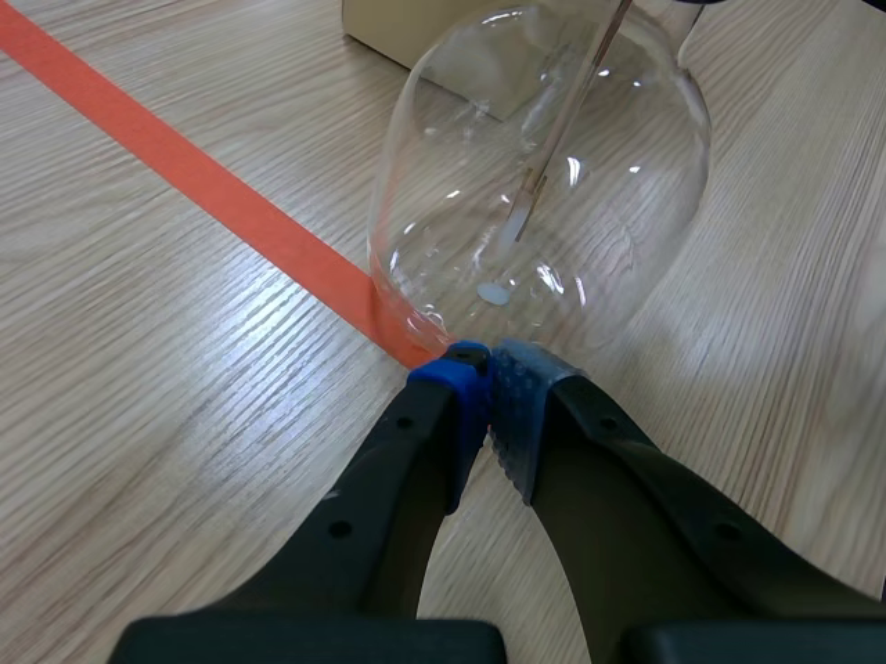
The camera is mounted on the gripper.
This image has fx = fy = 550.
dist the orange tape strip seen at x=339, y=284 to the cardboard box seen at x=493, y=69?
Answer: Approx. 8.9 cm
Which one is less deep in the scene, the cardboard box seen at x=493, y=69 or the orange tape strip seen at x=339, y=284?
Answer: The cardboard box
